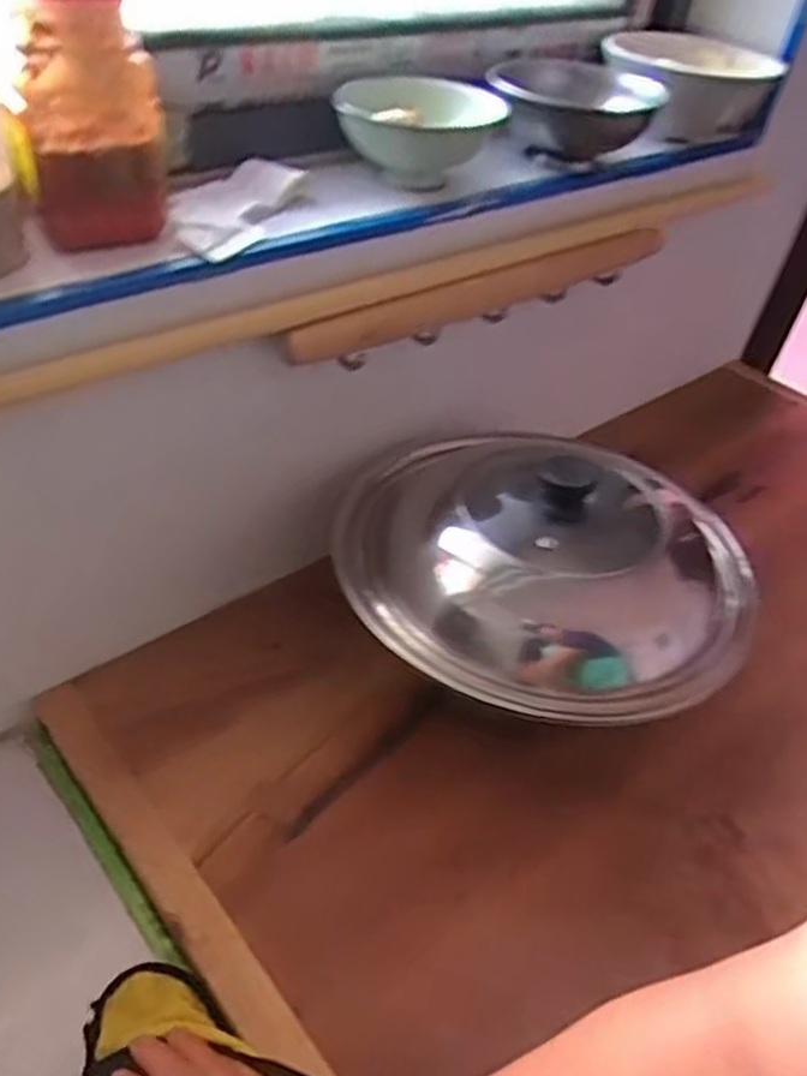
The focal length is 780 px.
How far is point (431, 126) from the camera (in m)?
0.59
